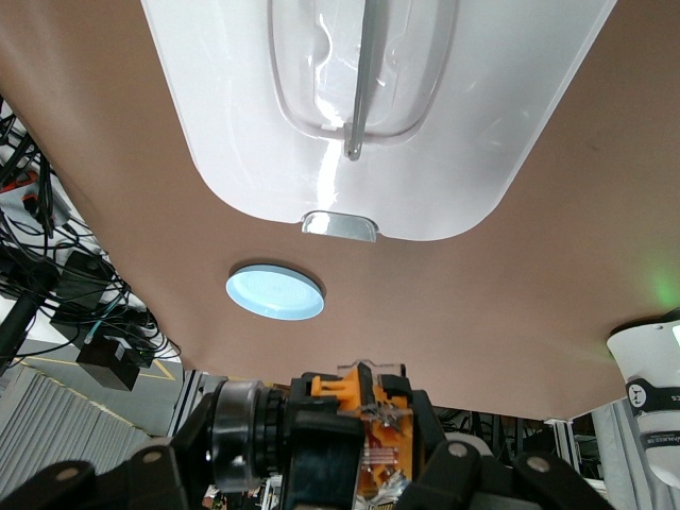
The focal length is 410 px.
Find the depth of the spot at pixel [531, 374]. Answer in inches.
37.7 in from the camera.

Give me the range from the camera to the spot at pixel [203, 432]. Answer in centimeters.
12.9 cm.

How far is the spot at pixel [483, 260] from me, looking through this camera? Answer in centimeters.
61.6 cm from the camera.

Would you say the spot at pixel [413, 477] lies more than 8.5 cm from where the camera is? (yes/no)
Yes

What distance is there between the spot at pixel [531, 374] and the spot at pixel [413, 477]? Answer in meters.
roughly 0.945 m

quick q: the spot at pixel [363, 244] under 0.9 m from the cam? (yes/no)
Yes

